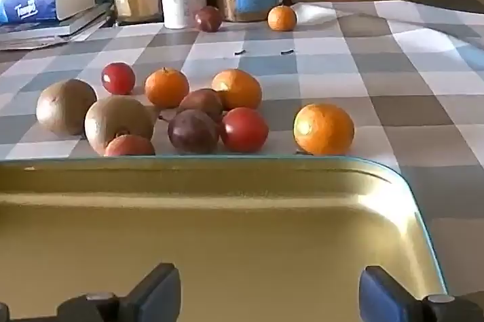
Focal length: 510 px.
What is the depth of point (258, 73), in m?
0.54
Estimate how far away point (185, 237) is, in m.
0.30
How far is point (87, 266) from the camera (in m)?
0.28
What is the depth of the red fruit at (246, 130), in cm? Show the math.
True span ≈ 3.4 cm
Edge pixels: (222, 130), (268, 130)
Span in pixels = 268 - 222 = 46 px
Depth = focal length · true span / span in pixels = 510 · 3.4 / 46 = 37.7 cm
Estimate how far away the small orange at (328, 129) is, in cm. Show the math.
True span ≈ 4.4 cm
Edge pixels: (293, 129), (354, 129)
Span in pixels = 354 - 293 = 61 px
Depth = focal length · true span / span in pixels = 510 · 4.4 / 61 = 36.8 cm
